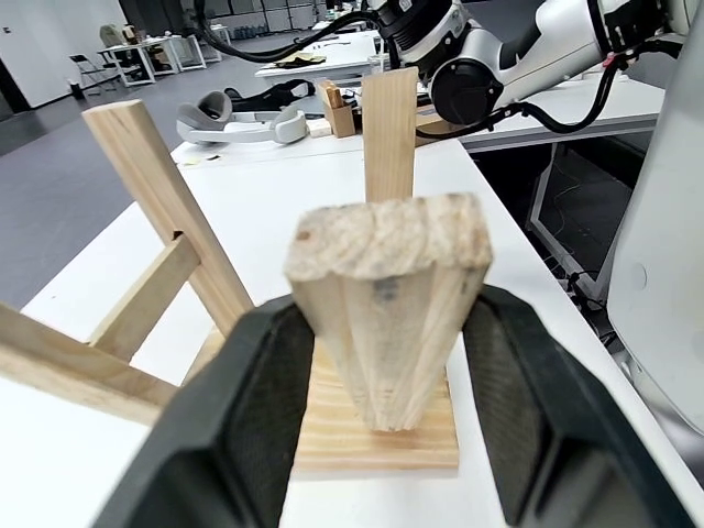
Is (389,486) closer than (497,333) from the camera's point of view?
No

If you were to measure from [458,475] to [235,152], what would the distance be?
2.623 ft

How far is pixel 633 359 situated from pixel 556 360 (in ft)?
1.03

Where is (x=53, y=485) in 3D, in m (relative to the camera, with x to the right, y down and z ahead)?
(-0.252, 0.162, 0.260)

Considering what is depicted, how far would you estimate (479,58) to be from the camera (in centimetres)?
31.9

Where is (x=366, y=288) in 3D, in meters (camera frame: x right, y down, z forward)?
(-0.001, 0.002, 0.071)

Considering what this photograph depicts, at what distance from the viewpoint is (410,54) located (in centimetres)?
32.7

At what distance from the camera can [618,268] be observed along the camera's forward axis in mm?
302

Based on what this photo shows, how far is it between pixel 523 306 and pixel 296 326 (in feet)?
0.18

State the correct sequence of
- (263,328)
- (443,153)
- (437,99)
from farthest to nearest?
(443,153) → (437,99) → (263,328)

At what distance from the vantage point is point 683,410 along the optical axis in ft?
0.83

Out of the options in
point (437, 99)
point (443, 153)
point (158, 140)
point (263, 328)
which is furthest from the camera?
point (443, 153)

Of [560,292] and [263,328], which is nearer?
[263,328]

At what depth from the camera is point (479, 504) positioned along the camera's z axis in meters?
0.22

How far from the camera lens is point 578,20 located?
0.921 ft

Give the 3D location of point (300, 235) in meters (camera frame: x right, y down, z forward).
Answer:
(-0.016, -0.010, 0.076)

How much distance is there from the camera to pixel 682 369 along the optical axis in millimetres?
249

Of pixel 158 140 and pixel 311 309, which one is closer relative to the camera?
pixel 311 309

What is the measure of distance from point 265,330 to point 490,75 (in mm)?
356

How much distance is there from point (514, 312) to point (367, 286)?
33mm

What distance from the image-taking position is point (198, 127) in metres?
0.81

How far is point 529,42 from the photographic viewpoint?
0.31 m
